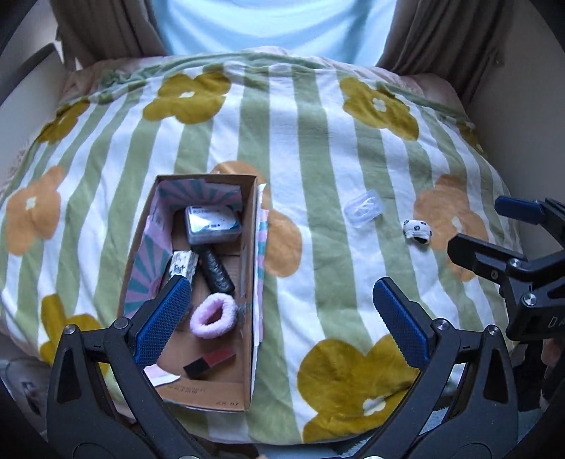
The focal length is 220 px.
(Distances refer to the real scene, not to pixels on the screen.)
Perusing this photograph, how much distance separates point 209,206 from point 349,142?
14.51 inches

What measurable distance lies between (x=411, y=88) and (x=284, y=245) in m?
0.85

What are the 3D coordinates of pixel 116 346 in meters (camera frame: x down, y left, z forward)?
(0.047, 0.062, 0.053)

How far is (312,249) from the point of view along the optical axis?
16.40 inches

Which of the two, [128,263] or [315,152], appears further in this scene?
[315,152]

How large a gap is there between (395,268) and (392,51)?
805 millimetres

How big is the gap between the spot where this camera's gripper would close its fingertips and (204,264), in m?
0.26

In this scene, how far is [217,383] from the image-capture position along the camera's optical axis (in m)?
0.26

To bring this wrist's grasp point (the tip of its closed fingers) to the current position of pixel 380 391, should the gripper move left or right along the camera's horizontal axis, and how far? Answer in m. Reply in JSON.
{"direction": "right", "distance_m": 0.164}

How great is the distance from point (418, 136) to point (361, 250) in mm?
426

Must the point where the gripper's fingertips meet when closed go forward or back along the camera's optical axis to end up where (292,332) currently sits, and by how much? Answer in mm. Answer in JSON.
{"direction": "forward", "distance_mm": 201}

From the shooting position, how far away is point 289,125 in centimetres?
51.2

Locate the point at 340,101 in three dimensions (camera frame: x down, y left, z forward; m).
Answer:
(-0.358, -0.174, 0.577)

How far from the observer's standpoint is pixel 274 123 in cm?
51.1

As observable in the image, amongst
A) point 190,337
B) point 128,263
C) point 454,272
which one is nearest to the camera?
point 128,263

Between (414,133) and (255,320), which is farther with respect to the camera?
(414,133)

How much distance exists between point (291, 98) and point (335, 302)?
541mm

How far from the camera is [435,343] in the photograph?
60mm

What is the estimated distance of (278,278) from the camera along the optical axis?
0.38m

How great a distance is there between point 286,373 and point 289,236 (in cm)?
25.6

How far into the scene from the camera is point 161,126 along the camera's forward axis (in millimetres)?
485

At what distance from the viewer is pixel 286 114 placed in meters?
0.52

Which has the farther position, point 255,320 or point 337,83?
point 337,83

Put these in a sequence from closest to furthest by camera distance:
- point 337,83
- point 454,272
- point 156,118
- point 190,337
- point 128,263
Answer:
point 128,263
point 190,337
point 454,272
point 156,118
point 337,83

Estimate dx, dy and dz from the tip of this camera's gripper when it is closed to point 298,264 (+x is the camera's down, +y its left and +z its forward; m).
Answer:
(0.048, -0.029, 0.269)

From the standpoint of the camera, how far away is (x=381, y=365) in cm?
27.9

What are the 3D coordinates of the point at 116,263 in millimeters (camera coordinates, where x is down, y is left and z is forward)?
(90, 341, 345)
